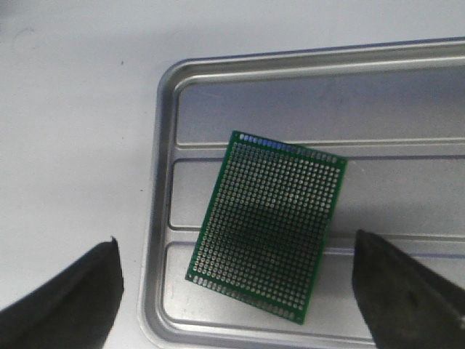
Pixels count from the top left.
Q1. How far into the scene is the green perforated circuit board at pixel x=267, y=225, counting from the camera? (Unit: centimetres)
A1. The depth is 17.9 centimetres.

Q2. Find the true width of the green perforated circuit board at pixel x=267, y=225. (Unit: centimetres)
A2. That'd be about 6.1 centimetres.

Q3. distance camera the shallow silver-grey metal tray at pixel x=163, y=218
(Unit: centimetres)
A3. Estimated at 19.1 centimetres.

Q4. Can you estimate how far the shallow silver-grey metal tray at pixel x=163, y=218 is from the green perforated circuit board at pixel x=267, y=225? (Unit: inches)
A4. About 2.2 inches apart.

